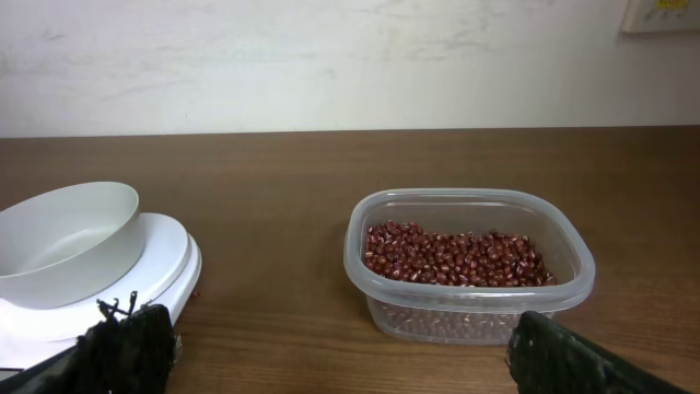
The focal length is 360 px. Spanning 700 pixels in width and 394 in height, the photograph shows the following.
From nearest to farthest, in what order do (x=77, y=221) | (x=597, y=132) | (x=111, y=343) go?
(x=111, y=343) → (x=77, y=221) → (x=597, y=132)

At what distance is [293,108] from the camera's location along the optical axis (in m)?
0.600

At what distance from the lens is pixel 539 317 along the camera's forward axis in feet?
0.287

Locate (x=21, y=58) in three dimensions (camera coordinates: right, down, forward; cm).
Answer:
(-54.9, -23.1, 59.4)

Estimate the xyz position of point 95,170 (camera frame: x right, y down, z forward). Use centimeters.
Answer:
(-38.5, -3.9, 54.0)

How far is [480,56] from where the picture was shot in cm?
53.2

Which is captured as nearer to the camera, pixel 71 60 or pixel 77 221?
pixel 77 221

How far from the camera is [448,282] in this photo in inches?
9.85

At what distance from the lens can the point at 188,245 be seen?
0.321m

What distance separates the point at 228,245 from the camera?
14.59 inches

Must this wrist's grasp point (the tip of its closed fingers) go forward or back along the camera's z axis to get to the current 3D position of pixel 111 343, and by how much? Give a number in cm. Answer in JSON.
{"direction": "back", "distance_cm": 2.3}

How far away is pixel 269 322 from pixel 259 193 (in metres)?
0.206

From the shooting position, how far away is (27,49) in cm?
58.5

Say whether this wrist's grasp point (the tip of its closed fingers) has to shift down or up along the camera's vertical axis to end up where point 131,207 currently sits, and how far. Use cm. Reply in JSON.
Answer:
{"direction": "up", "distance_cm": 2.5}

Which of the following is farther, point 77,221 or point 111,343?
point 77,221

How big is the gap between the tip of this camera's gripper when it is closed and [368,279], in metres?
0.130

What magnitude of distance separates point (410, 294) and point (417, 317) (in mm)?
38

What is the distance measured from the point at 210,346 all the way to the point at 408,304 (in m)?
0.161

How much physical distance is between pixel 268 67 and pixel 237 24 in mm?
75

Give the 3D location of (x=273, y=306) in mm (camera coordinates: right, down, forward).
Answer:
(-62, 94, 300)

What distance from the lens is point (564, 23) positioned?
50.1 centimetres

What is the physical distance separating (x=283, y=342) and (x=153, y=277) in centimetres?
11.8

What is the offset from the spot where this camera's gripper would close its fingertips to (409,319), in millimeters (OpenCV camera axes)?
(43, 50, 148)

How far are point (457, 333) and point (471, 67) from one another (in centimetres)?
43.1

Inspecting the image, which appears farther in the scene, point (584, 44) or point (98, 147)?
point (98, 147)

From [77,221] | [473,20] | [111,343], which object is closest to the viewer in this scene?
[111,343]

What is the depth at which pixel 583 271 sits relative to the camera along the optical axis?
0.713 ft
